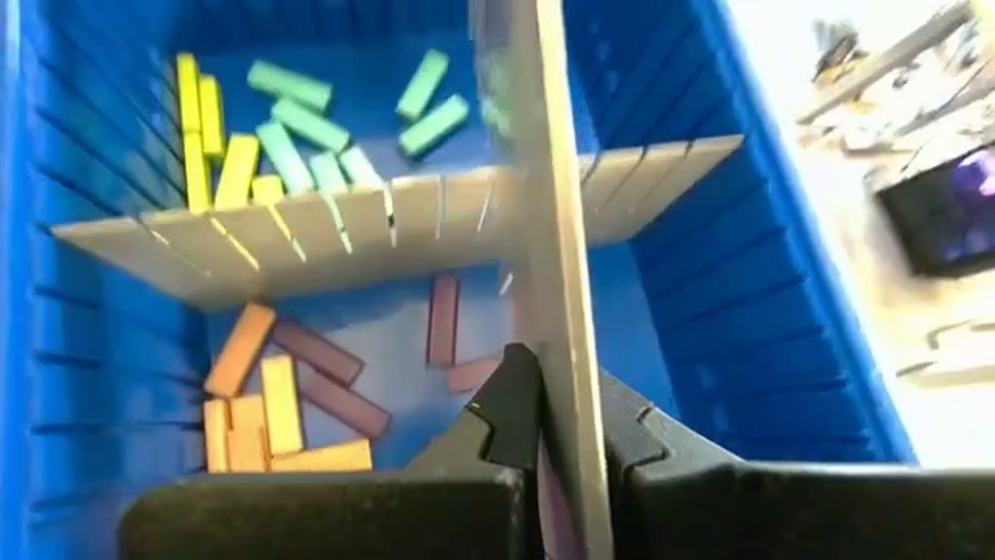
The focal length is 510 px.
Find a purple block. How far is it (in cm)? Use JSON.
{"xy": [305, 344], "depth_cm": 40.7}
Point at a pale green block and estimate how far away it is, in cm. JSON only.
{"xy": [432, 67], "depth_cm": 48.4}
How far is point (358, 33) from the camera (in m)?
0.49
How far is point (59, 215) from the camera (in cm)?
25.1
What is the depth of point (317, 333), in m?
0.41
